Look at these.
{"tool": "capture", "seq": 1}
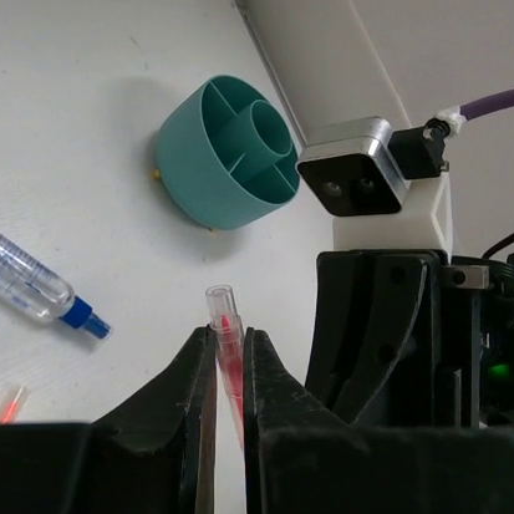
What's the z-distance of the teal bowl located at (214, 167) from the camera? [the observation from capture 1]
0.457 metres
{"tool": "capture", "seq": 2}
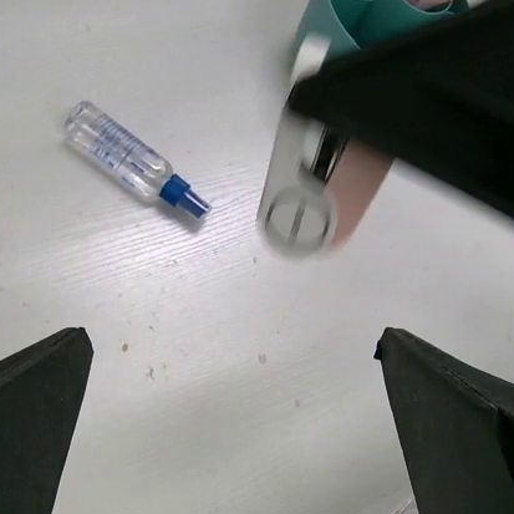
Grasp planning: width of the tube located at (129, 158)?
0.039 metres
